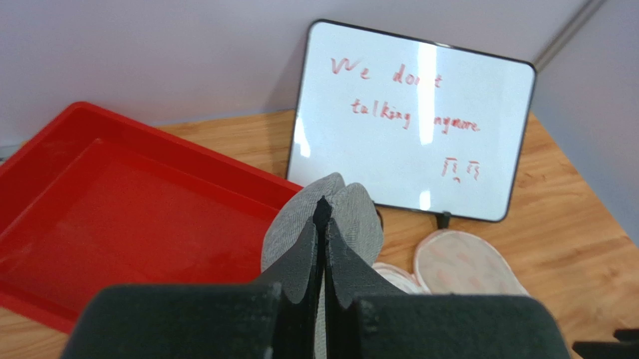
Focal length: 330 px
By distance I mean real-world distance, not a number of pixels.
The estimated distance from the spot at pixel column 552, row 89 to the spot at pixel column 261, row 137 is 728 millimeters.
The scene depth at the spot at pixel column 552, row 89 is 802 millimeters.
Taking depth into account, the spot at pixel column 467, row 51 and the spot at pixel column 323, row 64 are 255 millimeters apart.
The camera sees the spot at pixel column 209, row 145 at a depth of 617 millimeters.
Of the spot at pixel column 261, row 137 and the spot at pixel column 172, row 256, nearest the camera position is the spot at pixel column 172, row 256.
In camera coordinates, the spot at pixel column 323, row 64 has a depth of 544 millimeters.
